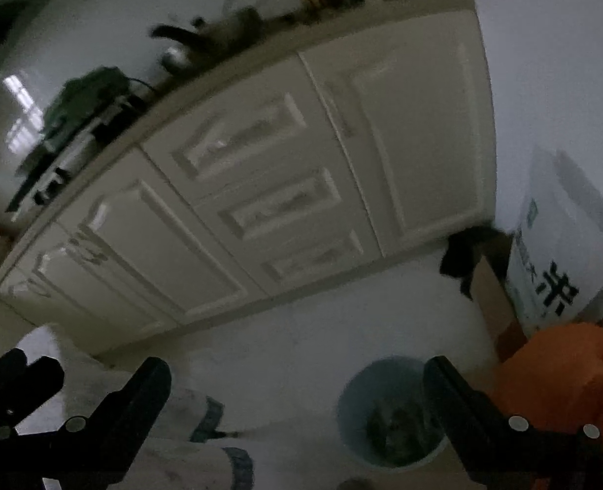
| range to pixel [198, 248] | 34.1 in |
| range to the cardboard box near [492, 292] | 26.2 in |
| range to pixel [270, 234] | 33.9 in |
